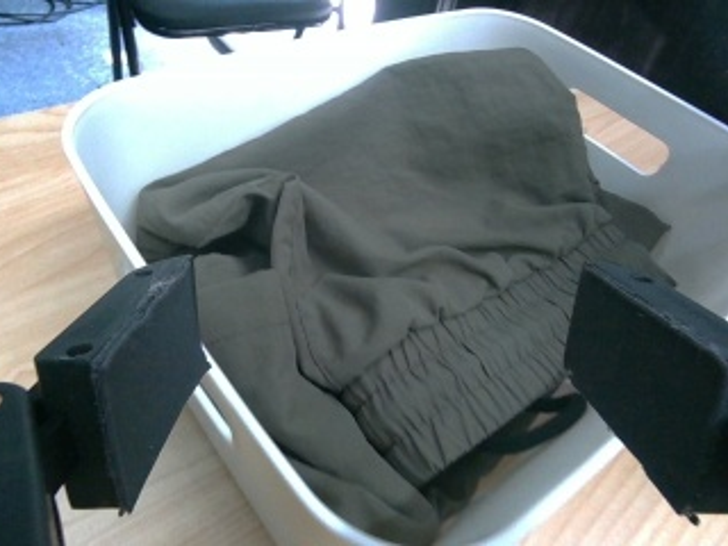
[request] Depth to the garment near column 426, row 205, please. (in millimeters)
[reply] Roughly 276 mm.
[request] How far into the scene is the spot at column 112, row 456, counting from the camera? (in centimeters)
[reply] Roughly 6.6 cm from the viewpoint.
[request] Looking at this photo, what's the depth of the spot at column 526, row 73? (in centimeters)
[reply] Maybe 27.1 cm.
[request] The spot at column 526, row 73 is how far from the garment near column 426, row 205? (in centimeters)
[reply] It's about 8.9 cm.
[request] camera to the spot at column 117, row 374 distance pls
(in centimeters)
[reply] I'd say 6.6 cm.
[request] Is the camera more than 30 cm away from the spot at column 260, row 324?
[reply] nope
